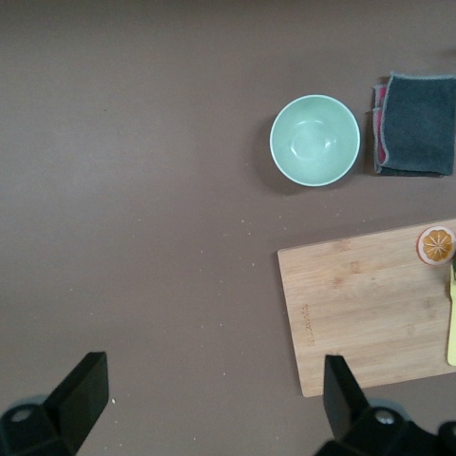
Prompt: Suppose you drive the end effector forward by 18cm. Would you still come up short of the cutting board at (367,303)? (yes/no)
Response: Yes.

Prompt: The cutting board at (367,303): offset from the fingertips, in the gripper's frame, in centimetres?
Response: 20.0cm right, 9.6cm down and 37.9cm forward.

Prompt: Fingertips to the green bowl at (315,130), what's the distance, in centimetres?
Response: 42.8cm.

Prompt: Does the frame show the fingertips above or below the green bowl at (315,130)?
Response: Below.

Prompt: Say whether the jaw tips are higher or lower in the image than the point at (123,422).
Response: Higher.

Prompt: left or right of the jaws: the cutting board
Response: Right.

